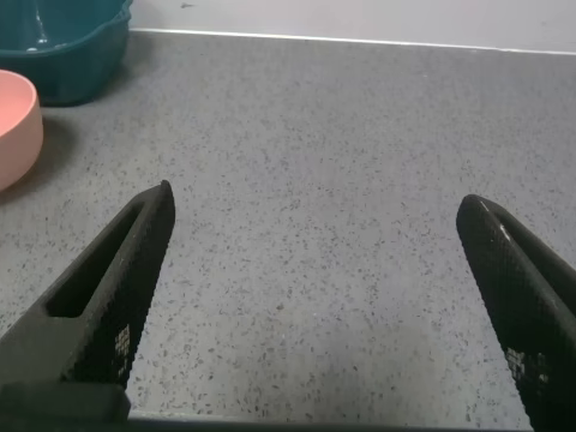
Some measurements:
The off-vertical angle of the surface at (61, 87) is 24°.
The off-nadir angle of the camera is 44°.
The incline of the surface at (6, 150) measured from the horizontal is 76°.
